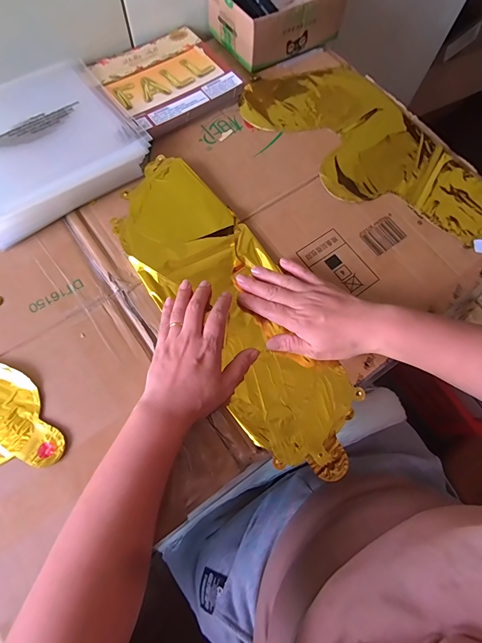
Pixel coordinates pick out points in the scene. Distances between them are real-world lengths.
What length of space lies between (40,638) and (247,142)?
551 millimetres

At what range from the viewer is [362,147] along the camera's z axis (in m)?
0.49

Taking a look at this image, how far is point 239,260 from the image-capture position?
0.41 meters

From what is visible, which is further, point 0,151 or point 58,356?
point 0,151

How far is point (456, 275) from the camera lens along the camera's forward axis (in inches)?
17.06

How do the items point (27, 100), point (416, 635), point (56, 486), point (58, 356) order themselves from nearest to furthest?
point (416, 635) < point (56, 486) < point (58, 356) < point (27, 100)

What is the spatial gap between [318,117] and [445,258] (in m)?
0.28

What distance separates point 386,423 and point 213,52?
655mm

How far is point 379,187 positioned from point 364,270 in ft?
0.45

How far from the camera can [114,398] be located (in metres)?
0.35

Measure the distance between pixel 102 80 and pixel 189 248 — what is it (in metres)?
0.31

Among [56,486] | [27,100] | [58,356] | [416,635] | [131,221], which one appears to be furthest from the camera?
[27,100]

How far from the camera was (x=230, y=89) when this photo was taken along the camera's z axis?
0.49 m

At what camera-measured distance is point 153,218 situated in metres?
0.43

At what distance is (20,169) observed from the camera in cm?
42.6

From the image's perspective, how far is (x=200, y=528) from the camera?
1.584ft

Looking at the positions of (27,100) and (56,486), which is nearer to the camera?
(56,486)

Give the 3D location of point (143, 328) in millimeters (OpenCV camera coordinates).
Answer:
(-113, 8, 384)

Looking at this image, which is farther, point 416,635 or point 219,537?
point 219,537

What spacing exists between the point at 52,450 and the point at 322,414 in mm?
278

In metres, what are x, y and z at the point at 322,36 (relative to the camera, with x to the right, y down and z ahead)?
(0.135, -0.472, 0.553)

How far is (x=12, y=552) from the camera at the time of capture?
30.4cm

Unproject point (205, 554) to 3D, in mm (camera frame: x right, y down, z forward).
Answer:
(-49, 316, 453)
